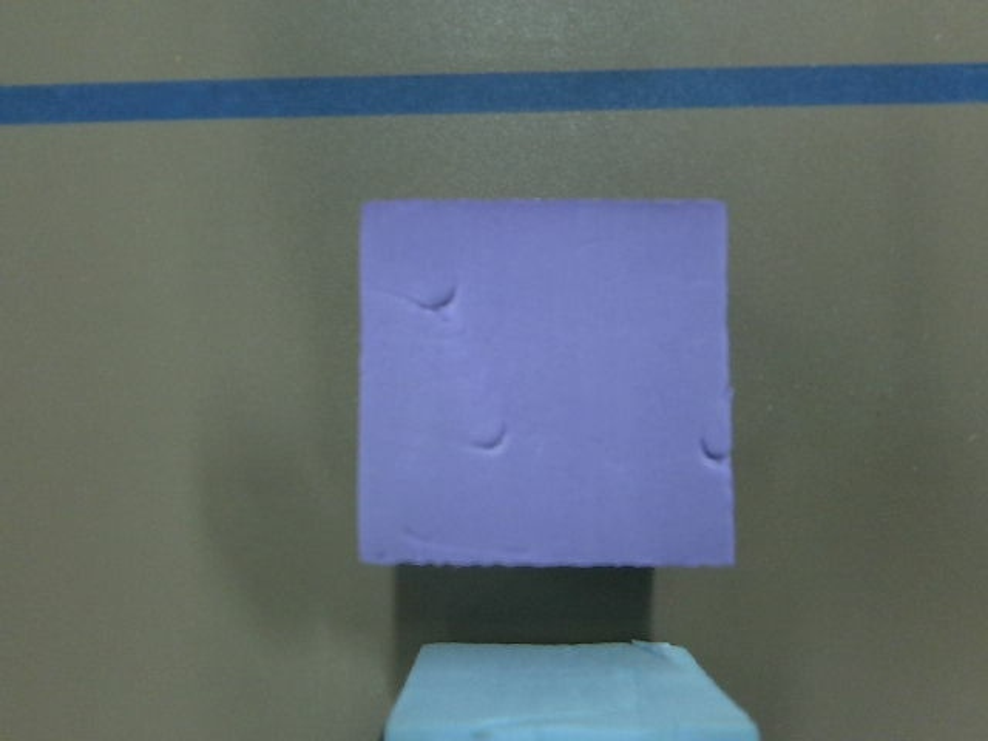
<question>Is the purple block at (547, 385) more than 4.9 in in width? Return a boolean.</question>
<answer>False</answer>
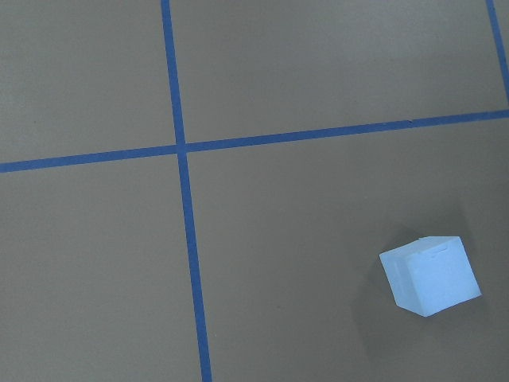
<question>Is the blue block at (428, 270) more than 6 in in width? Return a boolean.</question>
<answer>False</answer>
